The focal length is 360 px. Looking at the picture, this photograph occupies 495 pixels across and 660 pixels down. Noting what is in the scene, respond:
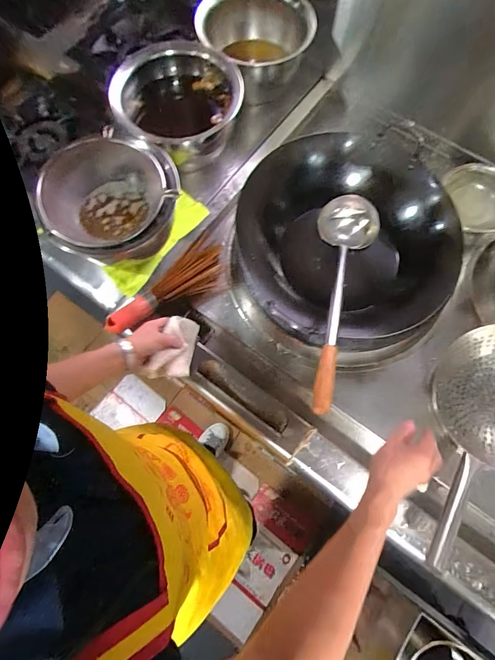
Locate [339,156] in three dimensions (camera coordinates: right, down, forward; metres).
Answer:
(0.199, -0.375, 0.771)

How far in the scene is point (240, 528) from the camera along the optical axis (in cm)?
71.3

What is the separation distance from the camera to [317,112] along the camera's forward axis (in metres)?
1.034

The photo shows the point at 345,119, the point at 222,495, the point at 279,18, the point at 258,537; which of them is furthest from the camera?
the point at 258,537

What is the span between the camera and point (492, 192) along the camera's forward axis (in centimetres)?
87.1

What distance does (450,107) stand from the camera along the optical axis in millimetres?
997

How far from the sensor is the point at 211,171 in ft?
2.965

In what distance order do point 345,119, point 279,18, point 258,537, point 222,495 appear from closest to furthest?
point 222,495 → point 279,18 → point 345,119 → point 258,537

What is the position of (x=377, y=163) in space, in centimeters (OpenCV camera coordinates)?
(28.5, -36.3, 78.1)

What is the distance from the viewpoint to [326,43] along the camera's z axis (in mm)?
986

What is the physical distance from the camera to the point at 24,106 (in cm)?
98.2

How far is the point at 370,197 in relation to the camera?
80.7 cm

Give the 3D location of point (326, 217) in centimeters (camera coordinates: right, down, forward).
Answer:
(18.2, -25.9, 82.4)

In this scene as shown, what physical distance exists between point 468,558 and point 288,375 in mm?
469

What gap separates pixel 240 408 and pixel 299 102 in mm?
825

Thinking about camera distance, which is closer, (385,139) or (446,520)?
(446,520)

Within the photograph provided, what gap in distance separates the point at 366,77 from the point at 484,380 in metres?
0.867

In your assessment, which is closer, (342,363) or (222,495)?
(222,495)

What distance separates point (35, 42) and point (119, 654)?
1371 millimetres

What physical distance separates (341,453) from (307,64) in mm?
950

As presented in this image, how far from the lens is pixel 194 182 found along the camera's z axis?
909mm

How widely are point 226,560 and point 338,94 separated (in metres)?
1.184

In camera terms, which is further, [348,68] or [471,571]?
[348,68]
